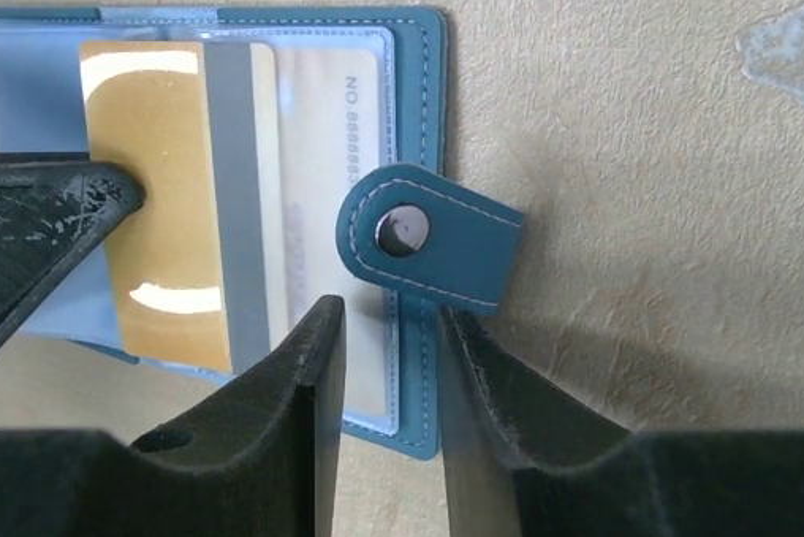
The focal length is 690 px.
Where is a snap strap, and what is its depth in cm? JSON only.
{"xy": [432, 235], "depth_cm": 12.2}
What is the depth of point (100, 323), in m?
0.20
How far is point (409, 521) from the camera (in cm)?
17.9
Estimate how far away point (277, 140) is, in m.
0.15
